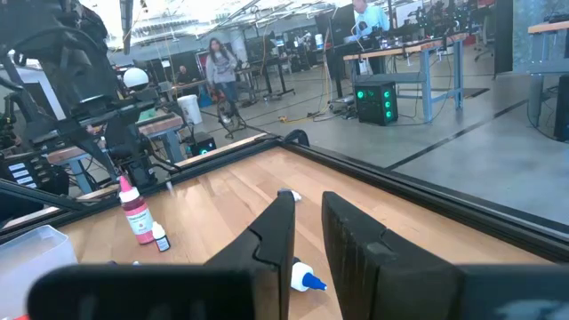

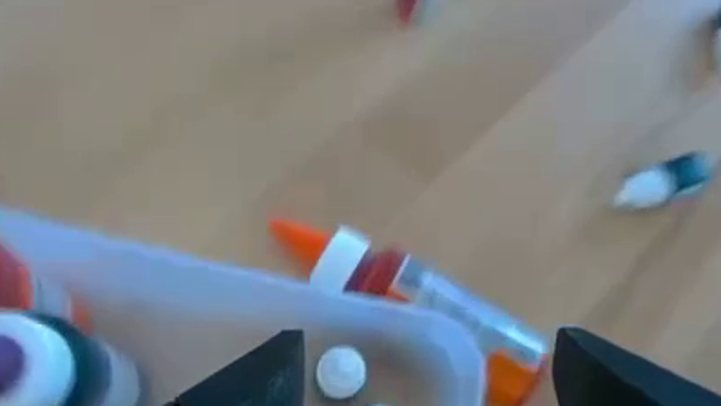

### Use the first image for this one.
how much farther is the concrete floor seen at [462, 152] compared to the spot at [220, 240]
I'd say 190 centimeters.

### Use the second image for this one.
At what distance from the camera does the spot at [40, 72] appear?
27 centimeters, roughly.

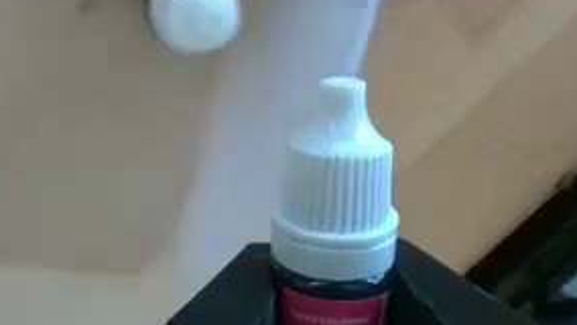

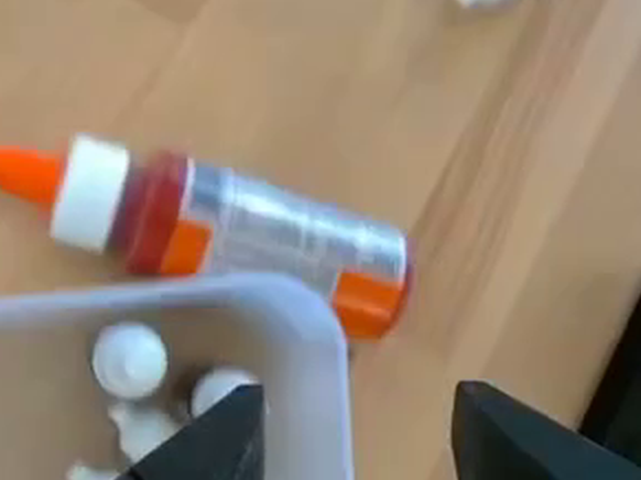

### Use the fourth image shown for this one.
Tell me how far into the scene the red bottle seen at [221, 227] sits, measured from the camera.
About 18 centimeters.

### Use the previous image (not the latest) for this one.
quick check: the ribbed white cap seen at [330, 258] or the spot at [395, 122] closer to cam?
The ribbed white cap seen at [330, 258], by the look of it.

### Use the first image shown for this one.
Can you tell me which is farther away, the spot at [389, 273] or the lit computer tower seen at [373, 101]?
The lit computer tower seen at [373, 101], by depth.

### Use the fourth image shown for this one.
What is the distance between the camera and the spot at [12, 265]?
Roughly 19 centimeters from the viewpoint.

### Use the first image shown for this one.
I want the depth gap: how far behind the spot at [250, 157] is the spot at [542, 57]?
Around 138 centimeters, I think.

